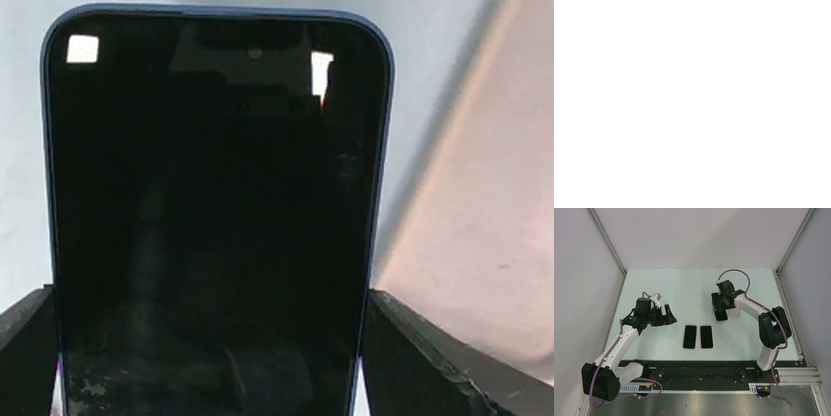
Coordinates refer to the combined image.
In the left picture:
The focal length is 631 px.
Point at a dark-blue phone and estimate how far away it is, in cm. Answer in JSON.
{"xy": [214, 277], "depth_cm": 13.8}
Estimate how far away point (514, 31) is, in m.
0.199
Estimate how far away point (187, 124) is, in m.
0.125
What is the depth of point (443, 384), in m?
0.095
